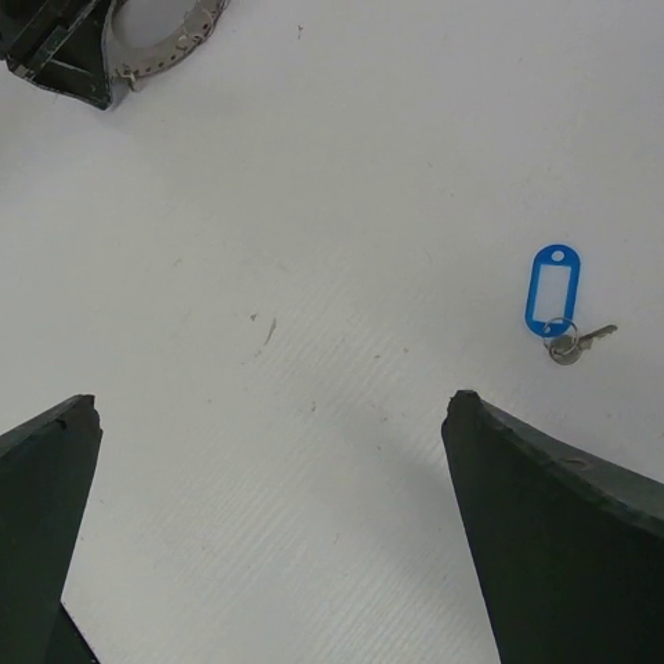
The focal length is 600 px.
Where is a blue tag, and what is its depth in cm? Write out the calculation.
Location: (558, 262)
Opposite edges: (546, 336), (559, 244)
Span in pixels = sqrt((559 - 546)^2 + (336 - 244)^2) = 93 px
Physical span ≈ 4.9 cm
Depth = focal length * physical span / span in pixels = 600 * 4.9 / 93 = 31.6 cm
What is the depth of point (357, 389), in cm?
34.0
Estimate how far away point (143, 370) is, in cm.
41.3
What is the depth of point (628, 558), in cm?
7.3
